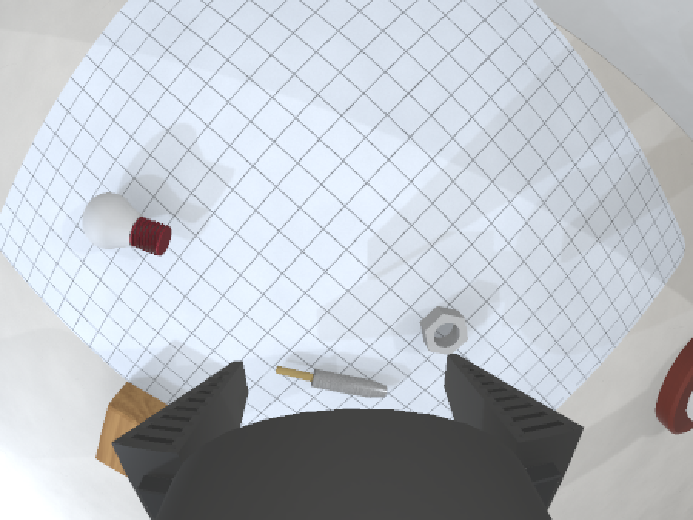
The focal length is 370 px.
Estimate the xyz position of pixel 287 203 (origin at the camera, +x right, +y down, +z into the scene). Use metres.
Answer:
(-0.025, -0.024, 0.154)

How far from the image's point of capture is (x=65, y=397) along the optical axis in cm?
17.6

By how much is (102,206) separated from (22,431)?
0.216 meters

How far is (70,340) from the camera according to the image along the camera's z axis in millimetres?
167

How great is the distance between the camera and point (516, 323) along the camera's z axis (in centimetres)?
17.5

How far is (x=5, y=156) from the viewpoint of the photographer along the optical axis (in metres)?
0.138

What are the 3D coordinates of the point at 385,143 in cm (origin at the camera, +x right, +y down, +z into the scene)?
(1.6, -4.8, 15.0)

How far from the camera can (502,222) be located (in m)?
0.161

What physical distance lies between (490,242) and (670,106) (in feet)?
2.835

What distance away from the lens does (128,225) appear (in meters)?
0.134

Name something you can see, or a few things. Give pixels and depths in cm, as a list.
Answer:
- bulb [122, 226]: 13.3 cm
- plug [338, 382]: 16.8 cm
- block [123, 419]: 15.1 cm
- nut [451, 337]: 16.9 cm

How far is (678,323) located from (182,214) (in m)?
0.313

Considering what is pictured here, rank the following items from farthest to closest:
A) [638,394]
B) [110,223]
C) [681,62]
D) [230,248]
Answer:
[681,62] → [638,394] → [230,248] → [110,223]

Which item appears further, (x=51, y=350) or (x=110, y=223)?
(x=51, y=350)

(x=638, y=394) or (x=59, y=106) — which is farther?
(x=638, y=394)

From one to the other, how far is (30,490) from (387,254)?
369 mm

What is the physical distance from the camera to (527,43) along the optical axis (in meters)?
0.140

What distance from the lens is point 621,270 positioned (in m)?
0.171
